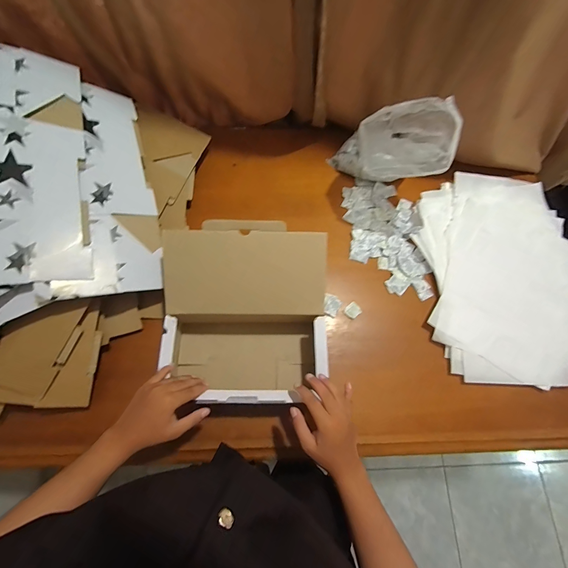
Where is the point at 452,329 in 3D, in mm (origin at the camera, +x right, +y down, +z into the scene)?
(341, 91, 596)

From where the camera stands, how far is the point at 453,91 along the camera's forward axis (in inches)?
21.90

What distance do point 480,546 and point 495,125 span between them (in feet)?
4.655

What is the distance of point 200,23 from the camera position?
509mm

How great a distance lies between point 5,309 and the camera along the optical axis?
0.455 m

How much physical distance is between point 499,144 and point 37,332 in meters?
0.989

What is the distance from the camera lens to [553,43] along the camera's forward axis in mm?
487

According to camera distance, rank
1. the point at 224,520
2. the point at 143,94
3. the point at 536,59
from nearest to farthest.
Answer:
the point at 224,520, the point at 536,59, the point at 143,94

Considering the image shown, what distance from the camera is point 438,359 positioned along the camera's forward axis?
60.0 centimetres

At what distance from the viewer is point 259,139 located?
0.781 metres

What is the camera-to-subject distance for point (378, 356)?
0.601m

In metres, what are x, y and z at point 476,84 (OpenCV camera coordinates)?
(0.342, -0.355, 0.525)

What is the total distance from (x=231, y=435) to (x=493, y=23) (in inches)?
31.62

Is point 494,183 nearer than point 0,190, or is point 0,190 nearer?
point 0,190

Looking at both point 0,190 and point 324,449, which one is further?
point 0,190

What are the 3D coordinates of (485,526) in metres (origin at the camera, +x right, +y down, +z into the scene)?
(0.766, 0.919, 1.120)

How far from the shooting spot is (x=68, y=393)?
51.0 centimetres

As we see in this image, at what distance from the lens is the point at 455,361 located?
0.588m

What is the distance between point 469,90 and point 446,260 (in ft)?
1.053

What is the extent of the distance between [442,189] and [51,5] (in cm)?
87.4

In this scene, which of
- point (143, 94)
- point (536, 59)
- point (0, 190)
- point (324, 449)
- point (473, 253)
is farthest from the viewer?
point (143, 94)

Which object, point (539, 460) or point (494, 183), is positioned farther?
point (539, 460)

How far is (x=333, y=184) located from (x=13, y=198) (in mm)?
616
